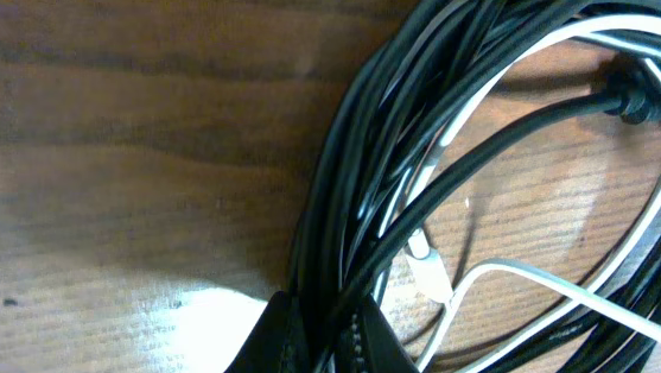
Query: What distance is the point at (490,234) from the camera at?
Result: Roughly 11 centimetres.
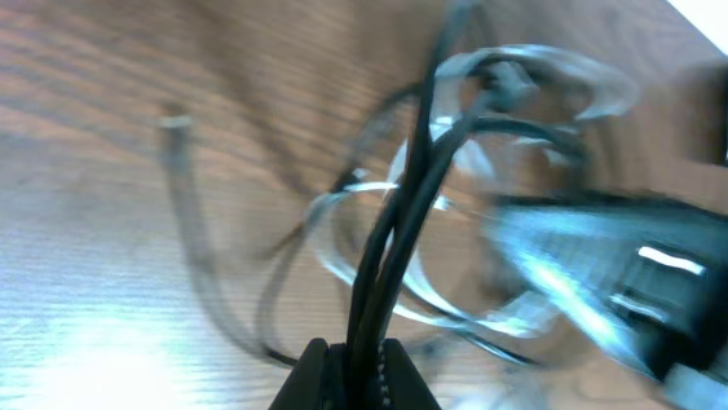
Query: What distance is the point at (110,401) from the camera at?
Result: Roughly 25 centimetres.
